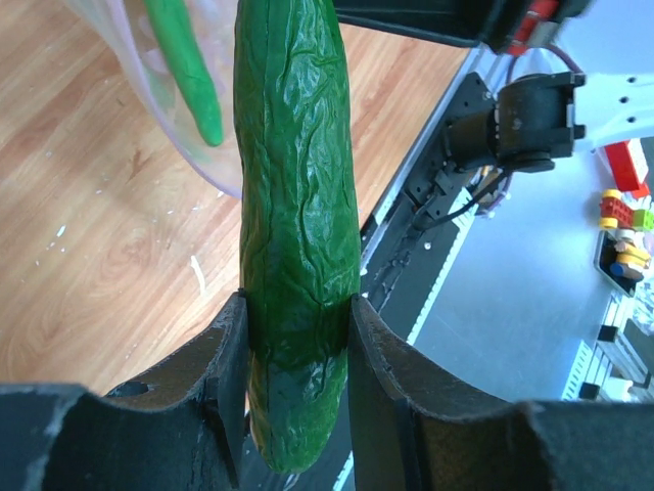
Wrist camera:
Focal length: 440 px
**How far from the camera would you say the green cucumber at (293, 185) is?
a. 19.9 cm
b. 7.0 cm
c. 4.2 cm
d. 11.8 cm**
d

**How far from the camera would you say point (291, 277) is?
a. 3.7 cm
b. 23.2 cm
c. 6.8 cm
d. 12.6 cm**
d

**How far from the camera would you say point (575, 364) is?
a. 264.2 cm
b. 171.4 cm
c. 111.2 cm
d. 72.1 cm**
d

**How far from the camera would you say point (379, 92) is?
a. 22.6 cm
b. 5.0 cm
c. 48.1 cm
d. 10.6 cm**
c

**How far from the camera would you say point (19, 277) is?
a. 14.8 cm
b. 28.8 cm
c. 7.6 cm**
b

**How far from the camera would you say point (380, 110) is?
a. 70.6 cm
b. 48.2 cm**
b

